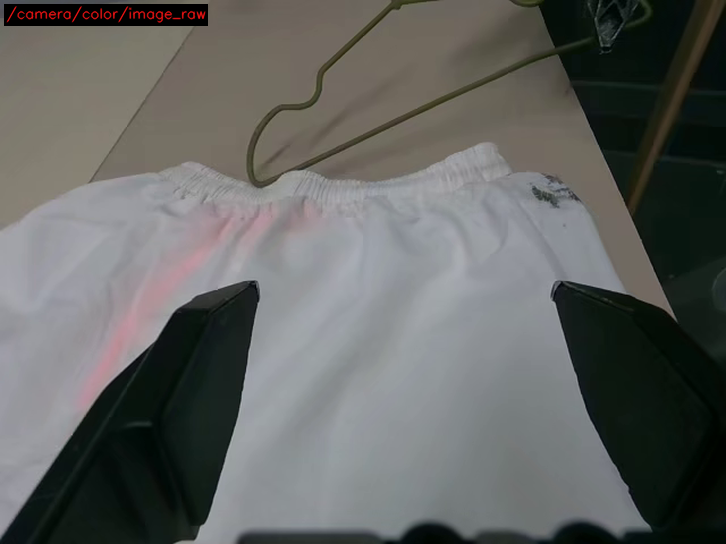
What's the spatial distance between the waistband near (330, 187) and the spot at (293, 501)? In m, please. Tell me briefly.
Around 0.180 m, point to point.
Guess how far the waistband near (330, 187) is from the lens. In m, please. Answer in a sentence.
It's 0.283 m away.
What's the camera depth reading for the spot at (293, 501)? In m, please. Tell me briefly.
Somewhere near 0.173 m.
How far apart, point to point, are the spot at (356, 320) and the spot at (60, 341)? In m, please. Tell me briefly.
About 0.170 m apart.
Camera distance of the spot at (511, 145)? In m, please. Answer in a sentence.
I'd say 0.301 m.
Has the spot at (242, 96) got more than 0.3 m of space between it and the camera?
yes
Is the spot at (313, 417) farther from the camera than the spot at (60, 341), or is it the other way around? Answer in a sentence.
The spot at (60, 341), it's more distant.
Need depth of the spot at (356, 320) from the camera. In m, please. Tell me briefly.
Approximately 0.220 m.
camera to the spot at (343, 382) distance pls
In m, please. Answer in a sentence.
Its depth is about 0.201 m.
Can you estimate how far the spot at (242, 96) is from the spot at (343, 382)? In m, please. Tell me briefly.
Estimated: 0.312 m.
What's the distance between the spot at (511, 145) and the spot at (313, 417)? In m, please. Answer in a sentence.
I get 0.220 m.
